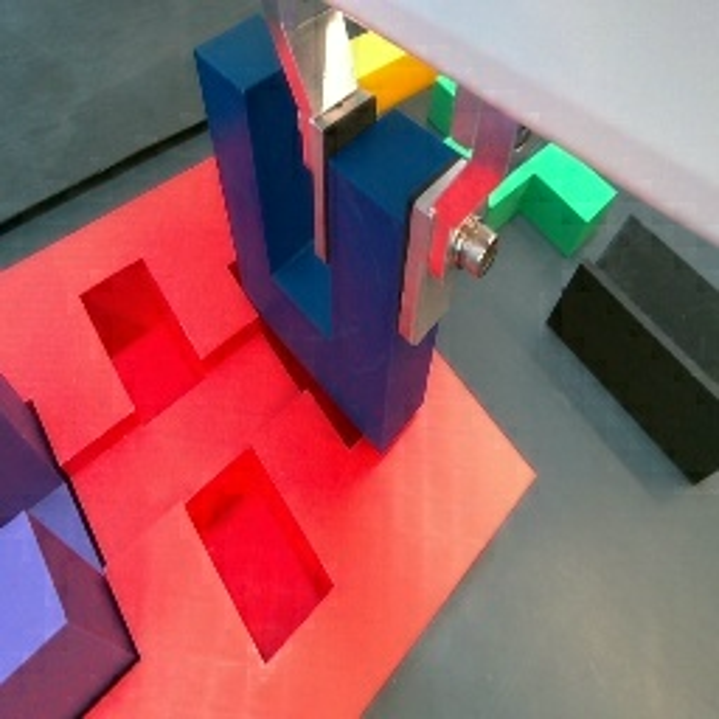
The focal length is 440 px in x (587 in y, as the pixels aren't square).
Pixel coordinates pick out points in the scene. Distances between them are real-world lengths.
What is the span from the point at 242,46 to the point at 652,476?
29.3 cm

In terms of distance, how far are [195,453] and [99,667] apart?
0.075 m

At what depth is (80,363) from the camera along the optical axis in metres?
0.207

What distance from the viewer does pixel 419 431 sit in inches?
8.30

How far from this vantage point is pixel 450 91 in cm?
37.7

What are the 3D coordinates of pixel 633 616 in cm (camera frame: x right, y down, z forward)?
(15.4, 10.4, 23.7)

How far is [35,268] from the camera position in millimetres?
226

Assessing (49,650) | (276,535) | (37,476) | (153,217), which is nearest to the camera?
(49,650)

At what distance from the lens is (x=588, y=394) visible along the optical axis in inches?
11.62

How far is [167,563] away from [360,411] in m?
0.091

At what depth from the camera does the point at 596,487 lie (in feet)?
0.876

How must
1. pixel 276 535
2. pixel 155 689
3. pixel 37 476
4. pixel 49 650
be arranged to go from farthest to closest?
pixel 276 535 → pixel 37 476 → pixel 155 689 → pixel 49 650

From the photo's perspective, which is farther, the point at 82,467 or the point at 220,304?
the point at 220,304

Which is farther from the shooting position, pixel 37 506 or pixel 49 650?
pixel 37 506

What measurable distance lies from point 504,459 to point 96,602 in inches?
6.79

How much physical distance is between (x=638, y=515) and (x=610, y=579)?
4.0 centimetres

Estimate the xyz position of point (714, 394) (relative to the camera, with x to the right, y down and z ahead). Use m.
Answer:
(0.204, 0.013, 0.245)

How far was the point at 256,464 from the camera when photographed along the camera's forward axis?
0.685ft

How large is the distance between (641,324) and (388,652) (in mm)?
210

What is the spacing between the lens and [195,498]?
0.651ft

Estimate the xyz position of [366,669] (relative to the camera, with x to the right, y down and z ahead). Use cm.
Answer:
(0.6, 8.8, 16.6)

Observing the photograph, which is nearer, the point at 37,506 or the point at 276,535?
the point at 37,506

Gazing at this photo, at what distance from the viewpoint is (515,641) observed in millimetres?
226
